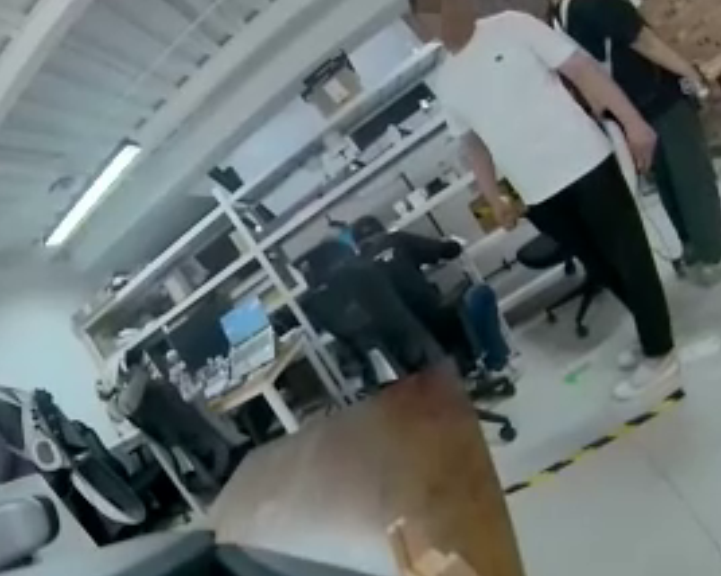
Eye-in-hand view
Is the camera more than 30 cm away from the spot at pixel <359, 561>? -> yes
what is distance of the spot at pixel <404, 152> to the camera
No need to be exact. Use a full sentence. -> The spot at pixel <404, 152> has a depth from the camera of 297 cm.
What depth would a depth sensor at the camera report for the holder at <437, 566>? No need to be exact. Use a full sentence. -> The depth of the holder at <437, 566> is 33 cm.
Find the depth of the worktop at <388, 448>. No need to be exact. Use a full sentence. -> From where the picture was taken, the worktop at <388, 448> is about 70 cm away.
